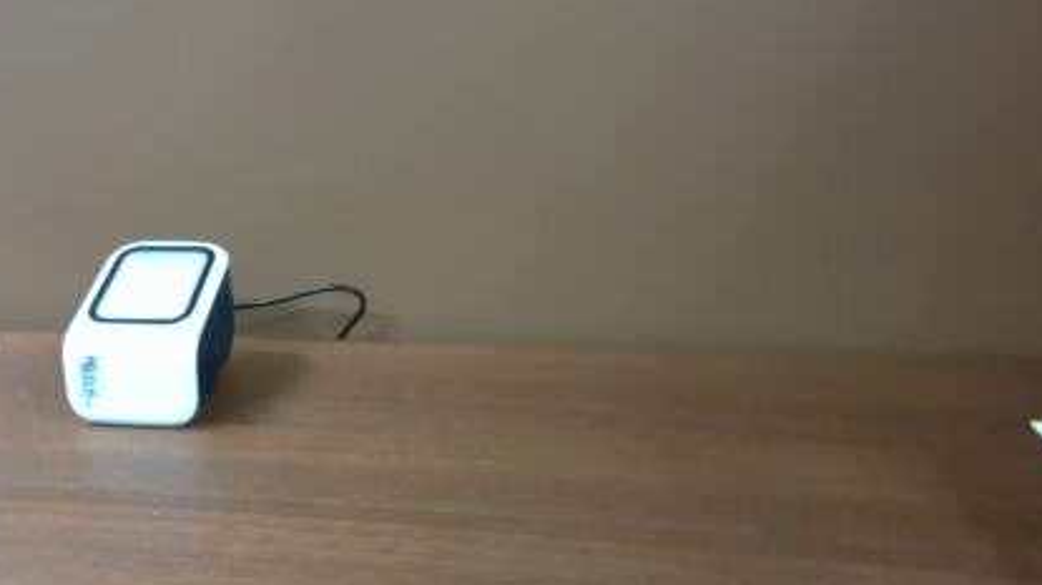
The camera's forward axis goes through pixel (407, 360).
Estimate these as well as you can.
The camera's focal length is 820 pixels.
(1) Where in 3D space is the small white box-shaped scanner, relative to the camera? Use the camera axes x right, y down, z forward and give the answer in cm.
Solution: -16.0, -1.5, 50.8
